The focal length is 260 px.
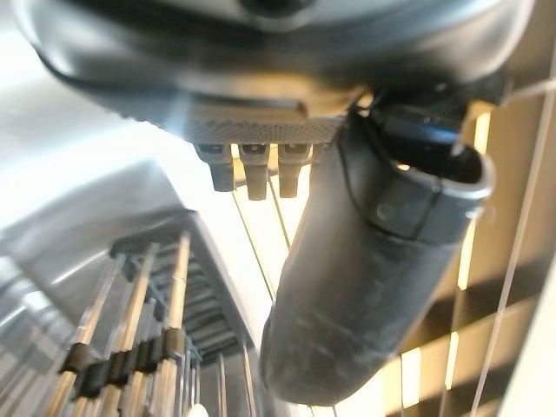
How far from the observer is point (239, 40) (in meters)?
0.043

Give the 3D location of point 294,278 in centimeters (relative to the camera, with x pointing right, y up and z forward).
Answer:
(0.1, -1.5, 6.8)

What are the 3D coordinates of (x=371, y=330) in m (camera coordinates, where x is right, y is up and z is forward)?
(0.019, -0.026, 0.061)

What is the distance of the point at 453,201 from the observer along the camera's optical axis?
0.045 meters

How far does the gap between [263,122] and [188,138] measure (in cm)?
2.3

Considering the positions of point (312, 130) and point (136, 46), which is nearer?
point (136, 46)

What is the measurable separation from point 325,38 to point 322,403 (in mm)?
89

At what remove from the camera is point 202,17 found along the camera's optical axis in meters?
0.040

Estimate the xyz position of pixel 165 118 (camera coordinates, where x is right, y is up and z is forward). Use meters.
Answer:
(-0.028, 0.023, 0.060)

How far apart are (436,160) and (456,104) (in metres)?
0.011

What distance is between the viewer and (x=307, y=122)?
2.42 inches

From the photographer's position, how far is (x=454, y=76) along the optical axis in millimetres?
49

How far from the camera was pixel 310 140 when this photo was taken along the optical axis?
7.2 cm

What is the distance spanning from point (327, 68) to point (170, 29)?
0.026 metres

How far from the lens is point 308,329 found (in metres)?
0.067

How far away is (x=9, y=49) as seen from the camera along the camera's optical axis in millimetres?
216

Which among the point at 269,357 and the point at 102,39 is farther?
the point at 269,357

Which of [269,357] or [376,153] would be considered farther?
[269,357]

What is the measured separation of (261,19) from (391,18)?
2.0 centimetres

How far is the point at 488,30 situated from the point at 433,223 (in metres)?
0.033

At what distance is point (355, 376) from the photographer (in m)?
0.069
